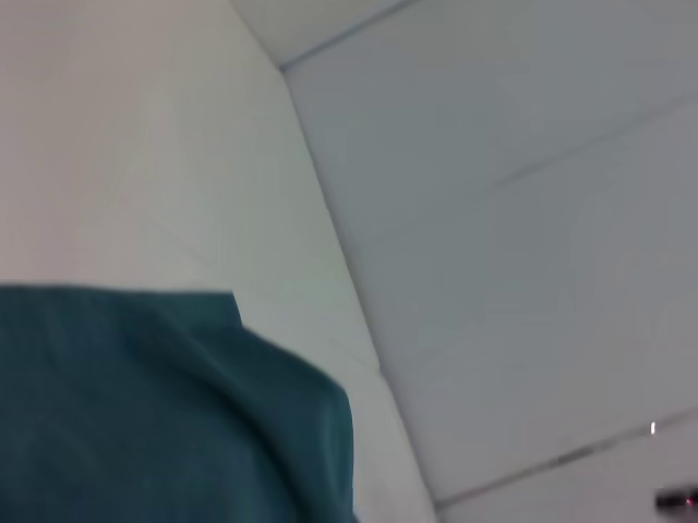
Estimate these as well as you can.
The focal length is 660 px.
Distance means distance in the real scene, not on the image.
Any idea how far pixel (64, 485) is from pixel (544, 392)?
646 millimetres
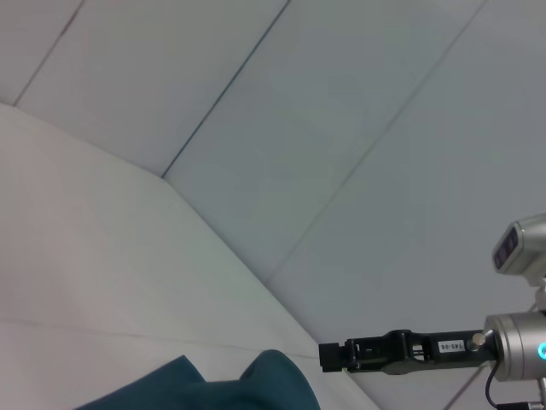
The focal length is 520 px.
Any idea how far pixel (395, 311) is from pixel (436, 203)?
190 millimetres
